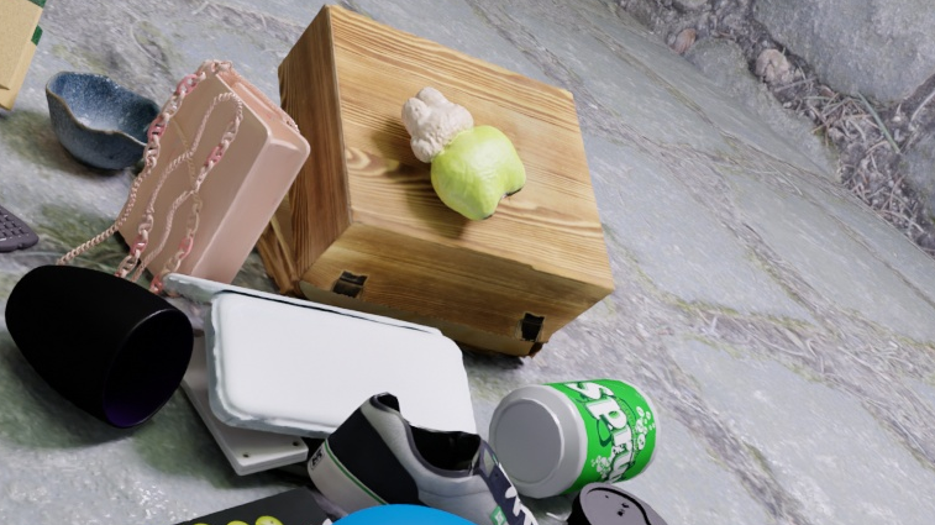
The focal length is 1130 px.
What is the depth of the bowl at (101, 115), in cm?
97.8
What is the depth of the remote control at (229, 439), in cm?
77.2
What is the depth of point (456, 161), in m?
0.889
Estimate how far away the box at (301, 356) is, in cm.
80.2
